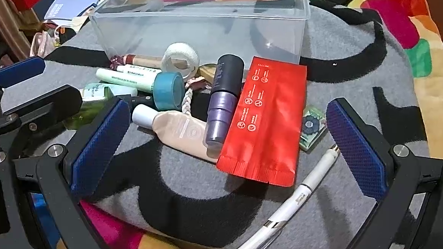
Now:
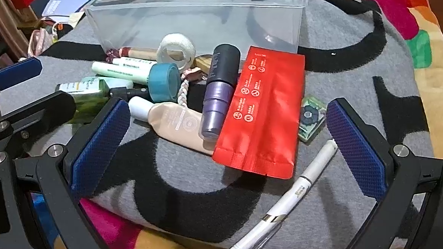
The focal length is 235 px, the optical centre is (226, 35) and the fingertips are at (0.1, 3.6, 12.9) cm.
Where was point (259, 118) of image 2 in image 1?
[262, 128]
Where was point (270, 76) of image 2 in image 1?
[273, 86]
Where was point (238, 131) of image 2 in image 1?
[242, 140]
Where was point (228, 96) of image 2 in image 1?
[231, 106]
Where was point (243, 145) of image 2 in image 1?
[246, 154]
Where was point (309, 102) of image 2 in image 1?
[310, 112]
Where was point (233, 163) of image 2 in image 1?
[236, 171]
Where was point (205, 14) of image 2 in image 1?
[208, 24]
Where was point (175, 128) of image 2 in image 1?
[179, 136]
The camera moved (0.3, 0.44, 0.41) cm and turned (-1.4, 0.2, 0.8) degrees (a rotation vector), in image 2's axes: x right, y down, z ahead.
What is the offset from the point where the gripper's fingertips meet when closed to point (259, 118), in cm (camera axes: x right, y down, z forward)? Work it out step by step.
Same point in image 1: (262, 128)
Lens distortion: small
With the camera's turn undone = (262, 128) rotated by (1.4, -0.2, -0.8) degrees = (262, 121)
Disparity in x = 262 - 259 = 3 px, too small to triangulate
Depth ≈ 16.2 cm
Right of the camera ≈ 2.4 cm
Down from the camera ≈ 6.0 cm
From the fingertips = (right, down, depth) - fingertips = (2.4, 6.0, 16.2) - (0.1, 3.6, 12.9) = (2.3, 2.4, 3.3) cm
Between the fingers? no
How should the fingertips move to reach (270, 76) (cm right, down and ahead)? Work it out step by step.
Same point in image 1: (273, 86)
Lens distortion: small
With the camera's turn undone = (273, 86) rotated by (1.4, -0.2, -0.8) degrees = (273, 79)
Disparity in x = 273 - 270 = 3 px, too small to triangulate
Depth ≈ 19.2 cm
Right of the camera ≈ 3.7 cm
Down from the camera ≈ 3.5 cm
From the fingertips = (right, down, depth) - fingertips = (3.7, 3.5, 19.2) - (0.1, 3.6, 12.9) = (3.6, -0.1, 6.3) cm
Between the fingers? no
